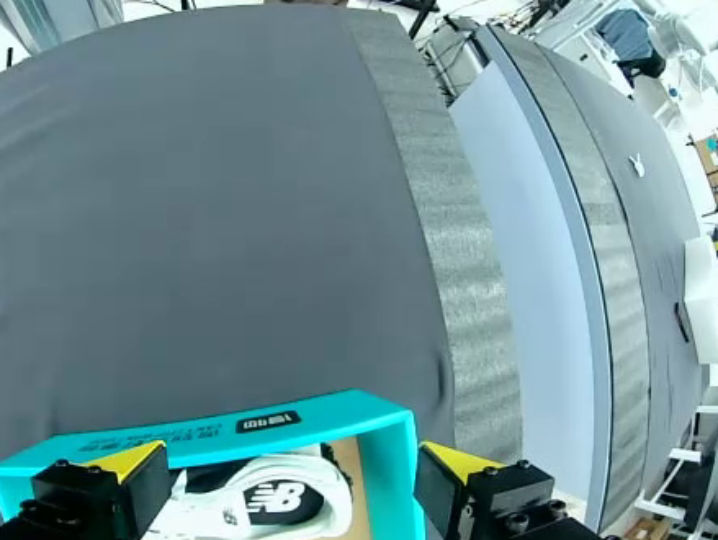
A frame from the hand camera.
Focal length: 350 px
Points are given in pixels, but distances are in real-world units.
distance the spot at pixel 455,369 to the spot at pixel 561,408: 501 mm.
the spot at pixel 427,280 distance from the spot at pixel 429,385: 130 mm.
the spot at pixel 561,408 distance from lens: 690 mm.
